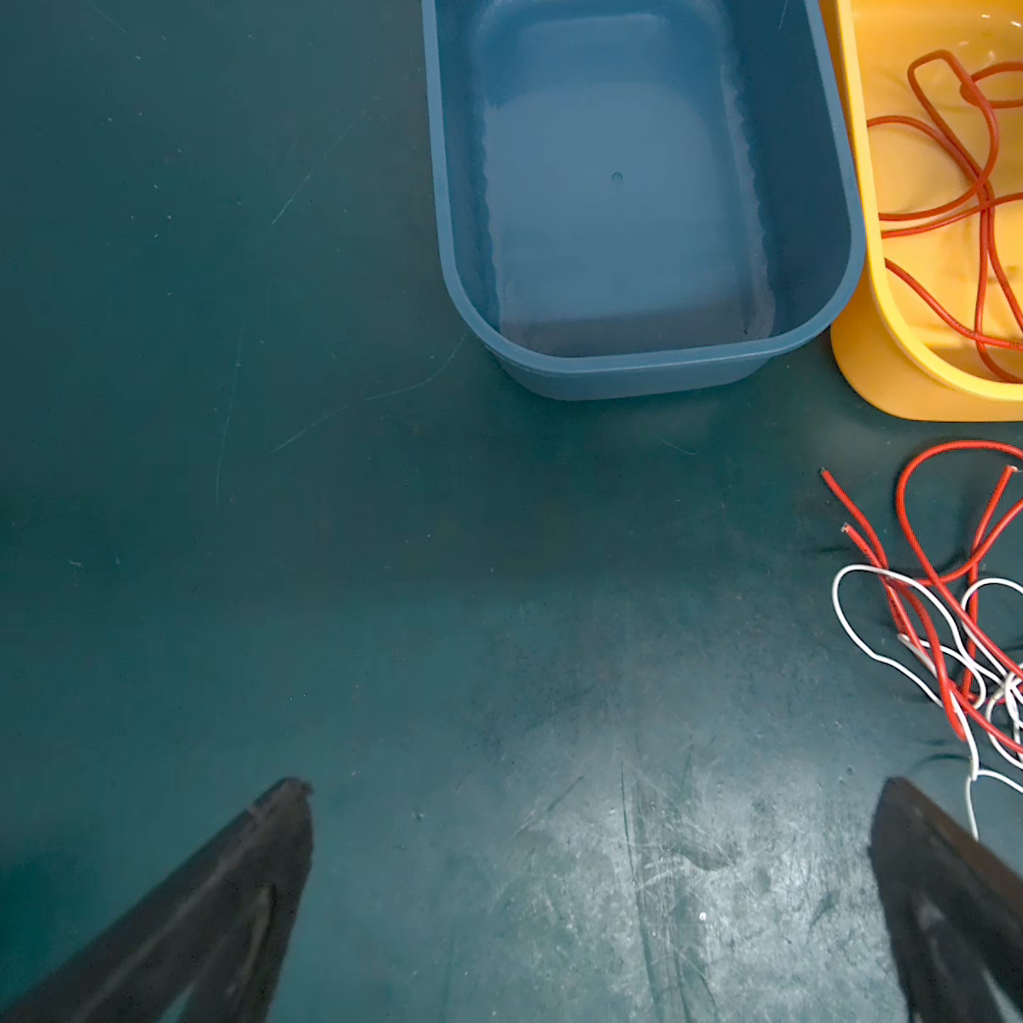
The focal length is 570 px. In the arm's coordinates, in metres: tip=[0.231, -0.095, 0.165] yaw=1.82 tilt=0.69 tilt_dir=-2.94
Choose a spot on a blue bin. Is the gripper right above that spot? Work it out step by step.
Blue bin: at (651, 222)
Where the gripper would land: (575, 704)
Error right in the image ~ 0.037 m
Error up in the image ~ 0.217 m
Image right, in the arm's axes = (cos(yaw), sin(yaw)) = (cos(1.82), sin(1.82)) = (-0.247, 0.969)
Image up, in the arm's axes = (-sin(yaw), cos(yaw)) = (-0.969, -0.247)
Move = error right * image right + error up * image up = 0.037 * (-0.247, 0.969) + 0.217 * (-0.969, -0.247) = (-0.219, -0.018) m
New position = tip + move = (0.231, -0.095) + (-0.219, -0.018) = (0.012, -0.113) m
Distance to move = sqrt((-0.219)**2 + (-0.018)**2) = 0.220 m
Lined up (within 0.02 m)? 0.220 >= 0.02, so no
